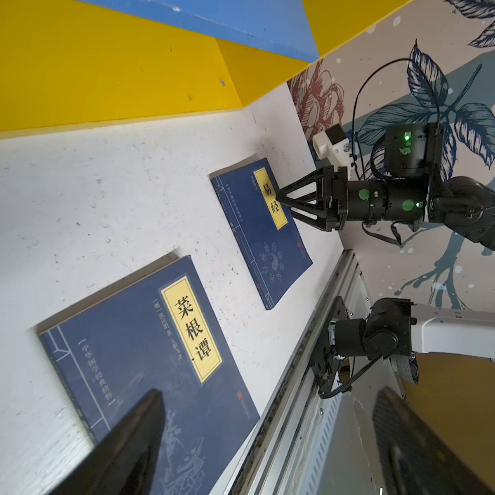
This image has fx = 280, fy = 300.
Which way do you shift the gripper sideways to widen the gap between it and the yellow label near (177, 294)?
Right
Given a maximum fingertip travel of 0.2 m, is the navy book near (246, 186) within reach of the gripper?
No
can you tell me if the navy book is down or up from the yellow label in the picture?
Up
